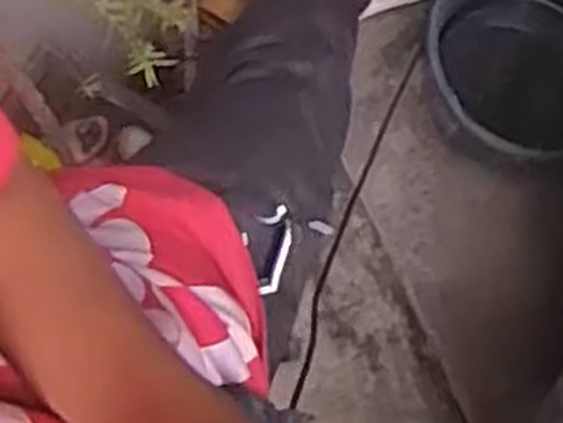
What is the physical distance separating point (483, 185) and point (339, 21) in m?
0.352

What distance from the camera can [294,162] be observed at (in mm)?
776

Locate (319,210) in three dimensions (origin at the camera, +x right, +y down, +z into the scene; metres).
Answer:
(0.029, -0.001, 0.764)

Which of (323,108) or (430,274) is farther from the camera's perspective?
(430,274)

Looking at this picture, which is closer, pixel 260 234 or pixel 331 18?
pixel 260 234

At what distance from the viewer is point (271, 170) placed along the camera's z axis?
75.2 cm

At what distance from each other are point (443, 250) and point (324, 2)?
39.0cm

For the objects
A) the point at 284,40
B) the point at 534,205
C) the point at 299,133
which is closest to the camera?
the point at 299,133

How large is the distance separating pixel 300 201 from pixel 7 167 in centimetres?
38.8

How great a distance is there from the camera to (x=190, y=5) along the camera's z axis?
122.5cm

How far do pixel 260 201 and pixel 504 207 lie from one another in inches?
24.00

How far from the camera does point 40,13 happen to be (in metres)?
0.976

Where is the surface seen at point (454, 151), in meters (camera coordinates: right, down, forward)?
(0.220, -0.077, 1.272)

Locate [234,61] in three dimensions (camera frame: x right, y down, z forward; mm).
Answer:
(-41, -135, 910)

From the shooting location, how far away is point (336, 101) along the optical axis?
85.9 cm

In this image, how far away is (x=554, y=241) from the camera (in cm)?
121.2

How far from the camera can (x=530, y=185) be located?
1.233 meters

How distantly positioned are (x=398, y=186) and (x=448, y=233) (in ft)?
0.290

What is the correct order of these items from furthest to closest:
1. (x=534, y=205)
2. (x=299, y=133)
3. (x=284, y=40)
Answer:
(x=534, y=205), (x=284, y=40), (x=299, y=133)

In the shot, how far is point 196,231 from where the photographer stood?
63.4cm

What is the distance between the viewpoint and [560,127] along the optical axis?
1.212 m

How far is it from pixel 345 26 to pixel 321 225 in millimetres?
329

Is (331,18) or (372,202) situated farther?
(372,202)
